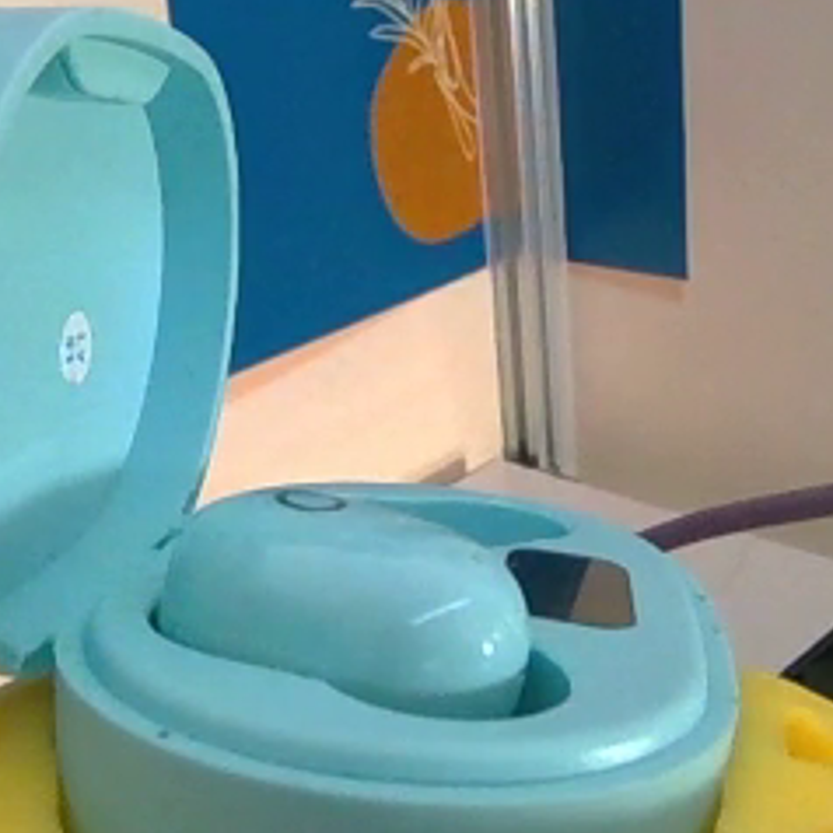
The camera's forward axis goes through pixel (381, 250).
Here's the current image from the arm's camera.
Give three numbers, x, y, z, in centimetres: the position of the seated bud relative to the camera, with axes x right, y down, z forward.
(-0.2, 2.0, 7.2)

